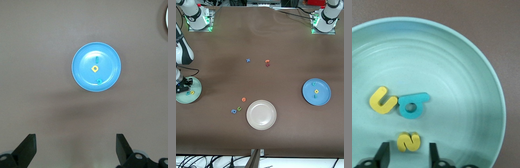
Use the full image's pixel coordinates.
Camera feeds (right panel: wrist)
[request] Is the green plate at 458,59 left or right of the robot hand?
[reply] Right!
